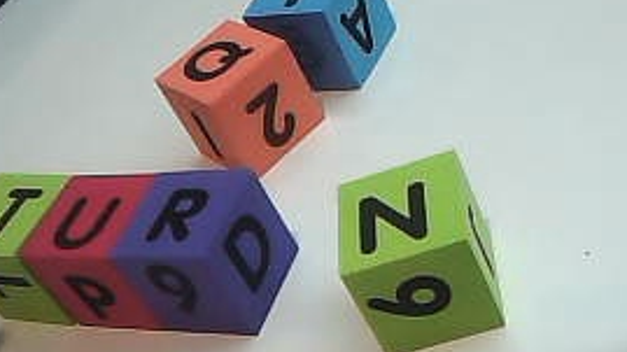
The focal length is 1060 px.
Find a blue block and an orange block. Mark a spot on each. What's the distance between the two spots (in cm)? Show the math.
Blue block: pixel (322, 3), depth ≈ 51.9 cm
Orange block: pixel (241, 96), depth ≈ 50.4 cm
Gap across the image ≈ 6.1 cm
Depth gap = 51.9 - 50.4 = 1.5 cm
Distance = √(gap across the image² + depth gap²) = √(6.1² + 1.5²) = 6.3 cm
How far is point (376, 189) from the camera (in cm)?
40.9
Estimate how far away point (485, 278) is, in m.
0.391
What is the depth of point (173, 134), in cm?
58.4
